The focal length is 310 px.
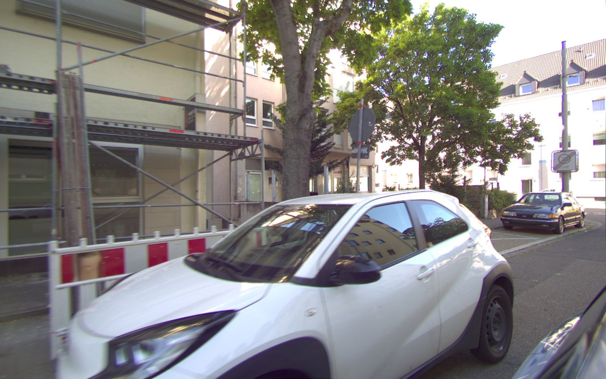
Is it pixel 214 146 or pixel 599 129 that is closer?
pixel 214 146

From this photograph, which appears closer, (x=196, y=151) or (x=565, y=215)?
(x=196, y=151)

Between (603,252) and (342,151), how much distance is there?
14570 mm

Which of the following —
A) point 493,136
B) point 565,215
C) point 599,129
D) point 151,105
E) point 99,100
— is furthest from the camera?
point 599,129

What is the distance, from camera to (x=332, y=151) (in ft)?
67.5

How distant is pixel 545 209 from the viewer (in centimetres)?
1066

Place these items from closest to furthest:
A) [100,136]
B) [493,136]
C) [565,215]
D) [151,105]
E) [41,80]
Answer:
1. [41,80]
2. [100,136]
3. [151,105]
4. [565,215]
5. [493,136]

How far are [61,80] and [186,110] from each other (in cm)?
289

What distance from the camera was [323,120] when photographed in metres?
16.1

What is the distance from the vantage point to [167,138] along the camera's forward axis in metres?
5.86

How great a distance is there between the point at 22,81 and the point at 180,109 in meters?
2.65

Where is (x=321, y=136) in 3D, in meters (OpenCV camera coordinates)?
(1.14, -2.38, 15.83)

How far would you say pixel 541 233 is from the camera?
34.0 feet

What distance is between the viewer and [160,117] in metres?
6.68

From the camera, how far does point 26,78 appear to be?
4569mm

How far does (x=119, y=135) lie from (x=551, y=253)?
378 inches

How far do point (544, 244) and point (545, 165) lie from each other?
30.5 m

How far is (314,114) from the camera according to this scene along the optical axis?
6007mm

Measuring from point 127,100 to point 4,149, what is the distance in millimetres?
2113

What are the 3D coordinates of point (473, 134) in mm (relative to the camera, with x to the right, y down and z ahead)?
(7789, -2226, 13954)

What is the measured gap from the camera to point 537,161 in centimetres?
3289

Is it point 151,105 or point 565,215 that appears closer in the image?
point 151,105

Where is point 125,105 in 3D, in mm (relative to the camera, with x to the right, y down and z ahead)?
(-3489, -1561, 6286)
